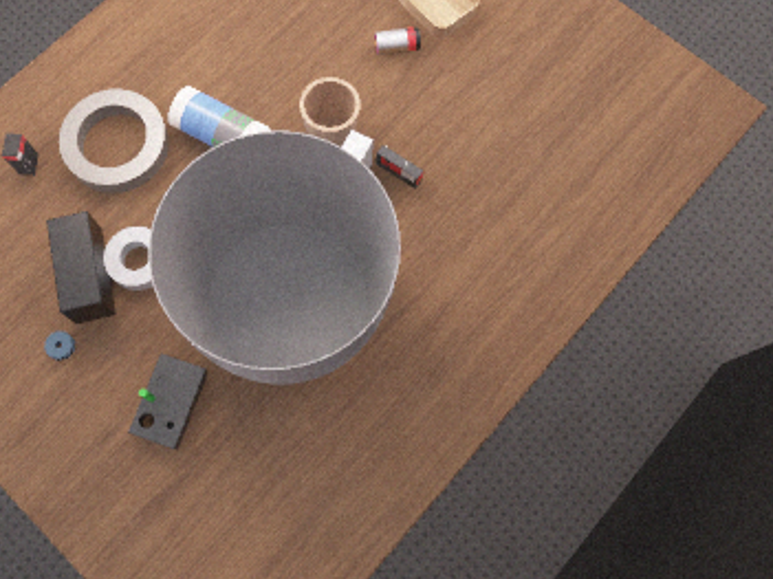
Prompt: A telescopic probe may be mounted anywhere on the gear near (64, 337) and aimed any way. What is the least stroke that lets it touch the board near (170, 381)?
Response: approximately 4in

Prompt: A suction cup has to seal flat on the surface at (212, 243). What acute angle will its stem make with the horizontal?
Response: approximately 14 deg

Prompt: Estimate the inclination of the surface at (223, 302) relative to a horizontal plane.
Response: approximately 0 deg

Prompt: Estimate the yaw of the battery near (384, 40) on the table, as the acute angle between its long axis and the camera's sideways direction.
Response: approximately 9 deg

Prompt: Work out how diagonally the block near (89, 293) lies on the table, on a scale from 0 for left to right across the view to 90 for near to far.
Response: approximately 75 deg

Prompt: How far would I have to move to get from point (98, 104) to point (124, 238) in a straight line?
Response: approximately 6in

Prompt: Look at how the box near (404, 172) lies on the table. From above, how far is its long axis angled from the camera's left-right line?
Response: approximately 34 deg

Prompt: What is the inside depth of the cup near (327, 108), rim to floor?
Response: approximately 3in

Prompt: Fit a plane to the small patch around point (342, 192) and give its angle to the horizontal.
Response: approximately 84 deg

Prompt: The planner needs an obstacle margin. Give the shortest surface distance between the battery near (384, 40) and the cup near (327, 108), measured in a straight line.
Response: approximately 3in

